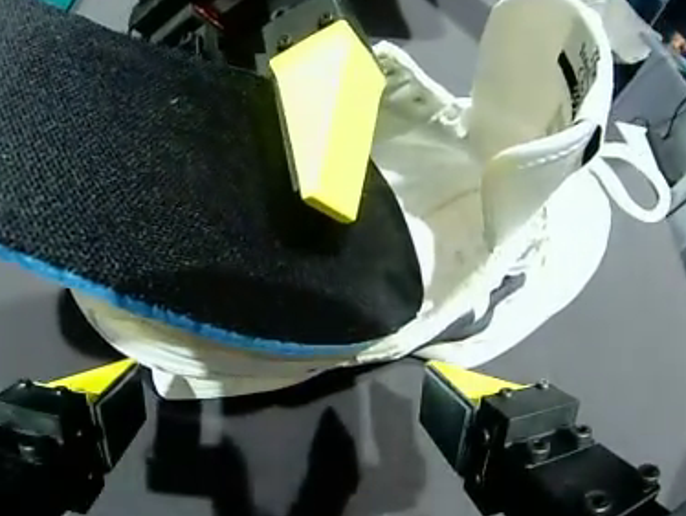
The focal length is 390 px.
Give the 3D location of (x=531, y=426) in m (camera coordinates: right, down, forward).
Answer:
(0.040, 0.036, 0.070)

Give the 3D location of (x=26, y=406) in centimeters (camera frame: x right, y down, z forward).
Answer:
(-6.2, 3.2, 5.5)

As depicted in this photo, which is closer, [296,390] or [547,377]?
[296,390]

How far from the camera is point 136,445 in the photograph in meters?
0.154

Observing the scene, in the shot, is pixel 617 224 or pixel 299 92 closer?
pixel 299 92

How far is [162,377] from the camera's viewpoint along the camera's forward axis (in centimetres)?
16.4

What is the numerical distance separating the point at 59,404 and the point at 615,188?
0.420 meters

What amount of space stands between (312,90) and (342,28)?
0.021 metres

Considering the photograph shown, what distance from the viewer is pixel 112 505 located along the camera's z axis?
0.450ft

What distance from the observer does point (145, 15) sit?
108 millimetres

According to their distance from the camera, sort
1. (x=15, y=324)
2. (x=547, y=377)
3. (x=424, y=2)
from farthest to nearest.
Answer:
(x=424, y=2) > (x=547, y=377) > (x=15, y=324)

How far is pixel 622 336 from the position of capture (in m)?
0.240

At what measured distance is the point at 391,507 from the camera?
0.168 metres

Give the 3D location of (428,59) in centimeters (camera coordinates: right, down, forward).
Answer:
(8.2, -17.8, 31.7)

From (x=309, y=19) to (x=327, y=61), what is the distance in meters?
0.017

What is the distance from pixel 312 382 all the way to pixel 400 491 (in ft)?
0.247

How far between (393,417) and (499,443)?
0.126 meters

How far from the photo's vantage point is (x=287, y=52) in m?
0.084

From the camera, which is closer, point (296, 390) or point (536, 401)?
point (536, 401)

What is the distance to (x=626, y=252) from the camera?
27.6 cm

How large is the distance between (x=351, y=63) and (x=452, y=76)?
0.277 metres

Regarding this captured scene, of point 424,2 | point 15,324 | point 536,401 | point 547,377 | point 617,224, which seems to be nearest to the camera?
point 536,401

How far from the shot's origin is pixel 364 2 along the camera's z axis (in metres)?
0.342
